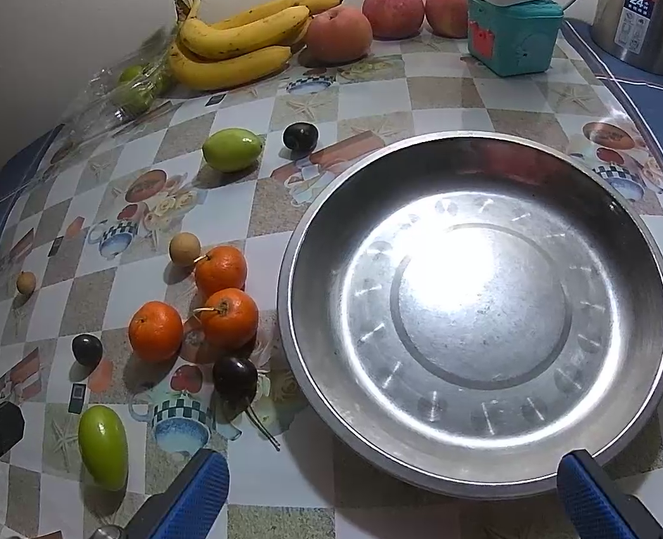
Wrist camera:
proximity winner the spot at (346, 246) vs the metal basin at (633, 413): the metal basin at (633, 413)
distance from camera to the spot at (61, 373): 27.8 cm
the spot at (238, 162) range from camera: 31.9 cm
